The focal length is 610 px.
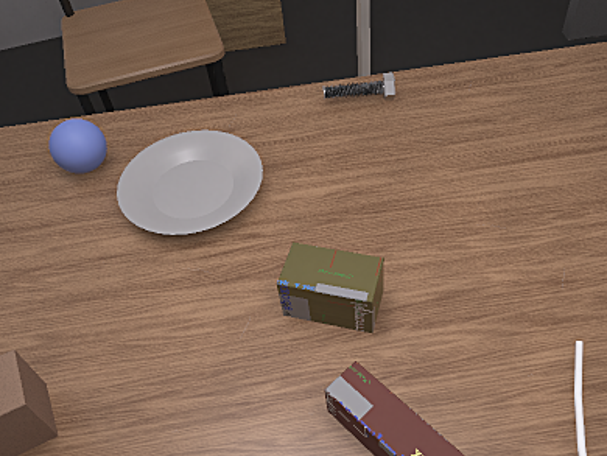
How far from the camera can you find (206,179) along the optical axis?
2.426 feet

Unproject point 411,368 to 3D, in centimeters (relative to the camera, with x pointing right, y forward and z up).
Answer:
(10.0, 55.8, -13.0)

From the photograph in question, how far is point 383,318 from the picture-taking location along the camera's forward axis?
59.5 centimetres

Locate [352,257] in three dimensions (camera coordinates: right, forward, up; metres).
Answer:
(0.047, 0.577, -0.028)

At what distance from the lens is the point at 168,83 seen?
94.55 inches

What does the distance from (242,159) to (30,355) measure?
1.044ft

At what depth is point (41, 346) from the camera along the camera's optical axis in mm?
611

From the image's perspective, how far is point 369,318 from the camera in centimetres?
56.5

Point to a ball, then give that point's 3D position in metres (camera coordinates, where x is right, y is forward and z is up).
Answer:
(78, 145), at (-0.266, 0.725, 0.098)

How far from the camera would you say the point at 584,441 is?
49.5 centimetres

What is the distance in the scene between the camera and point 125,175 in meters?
0.73

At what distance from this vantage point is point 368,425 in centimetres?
48.2
